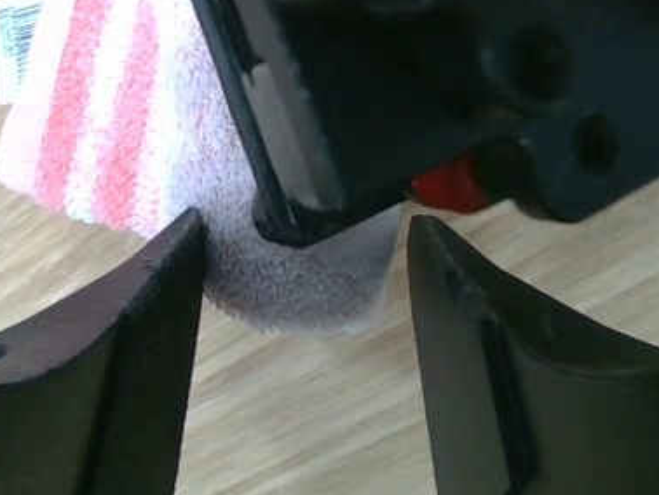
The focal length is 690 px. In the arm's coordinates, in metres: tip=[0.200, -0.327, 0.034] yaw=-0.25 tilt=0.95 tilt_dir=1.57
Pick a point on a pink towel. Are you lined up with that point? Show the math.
Pink towel: at (121, 138)
Going straight down, the gripper lands at: (313, 234)
Error right in the image ≈ -0.044 m
Error up in the image ≈ 0.021 m
Image right, in the arm's axes = (cos(yaw), sin(yaw)) = (cos(-0.25), sin(-0.25)) = (0.969, -0.247)
Image up, in the arm's axes = (-sin(yaw), cos(yaw)) = (0.247, 0.969)
Move = error right · image right + error up · image up = -0.044 · (0.969, -0.247) + 0.021 · (0.247, 0.969) = (-0.037, 0.031) m
Goal = tip + move = (0.200, -0.327) + (-0.037, 0.031) = (0.163, -0.296) m
Distance to move = √((-0.037)² + 0.031²) = 0.048 m
Lined up (within 0.02 m)? 0.048 ≥ 0.02, so no
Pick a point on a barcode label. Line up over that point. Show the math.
Barcode label: at (16, 14)
Going straight down, the gripper lands at: (313, 234)
Error right in the image ≈ -0.101 m
Error up in the image ≈ 0.059 m
Image right, in the arm's axes = (cos(yaw), sin(yaw)) = (cos(-0.25), sin(-0.25)) = (0.969, -0.247)
Image up, in the arm's axes = (-sin(yaw), cos(yaw)) = (0.247, 0.969)
Move = error right · image right + error up · image up = -0.101 · (0.969, -0.247) + 0.059 · (0.247, 0.969) = (-0.083, 0.082) m
Goal = tip + move = (0.200, -0.327) + (-0.083, 0.082) = (0.117, -0.245) m
Distance to move = √((-0.083)² + 0.082²) = 0.117 m
Lined up to begin with (within 0.02 m)? 0.117 ≥ 0.02, so no
